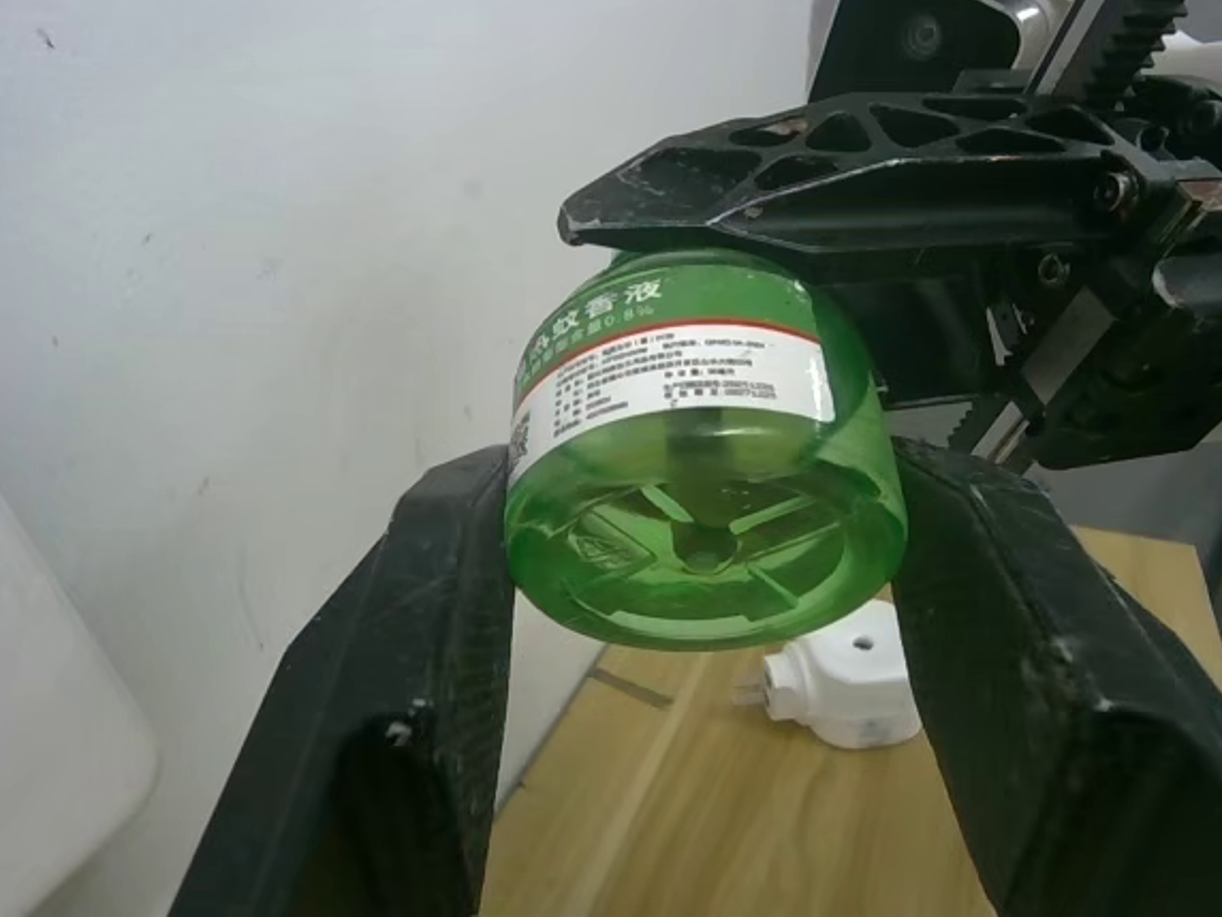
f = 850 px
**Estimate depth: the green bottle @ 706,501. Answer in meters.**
0.08 m

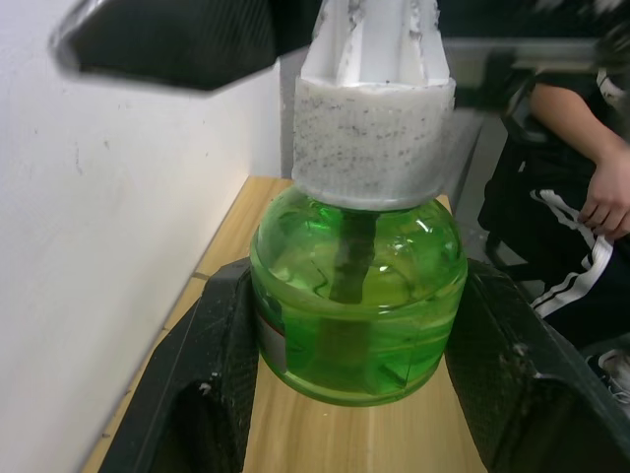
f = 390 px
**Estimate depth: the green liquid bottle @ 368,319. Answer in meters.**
0.07 m

